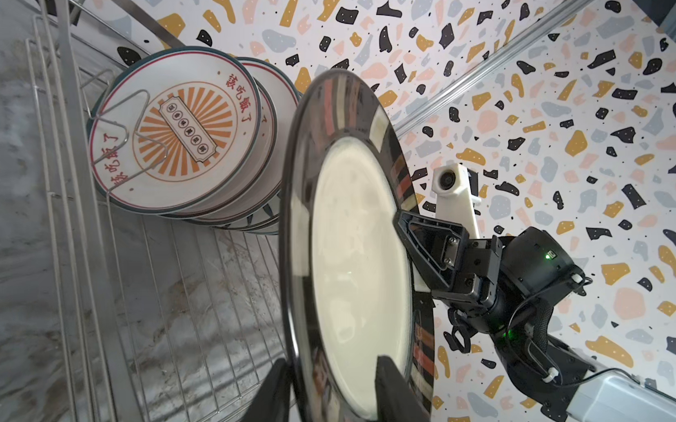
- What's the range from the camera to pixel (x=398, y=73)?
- about 69 cm
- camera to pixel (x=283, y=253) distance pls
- about 9 cm
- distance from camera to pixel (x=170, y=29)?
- about 42 cm
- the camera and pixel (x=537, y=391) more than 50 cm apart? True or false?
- false
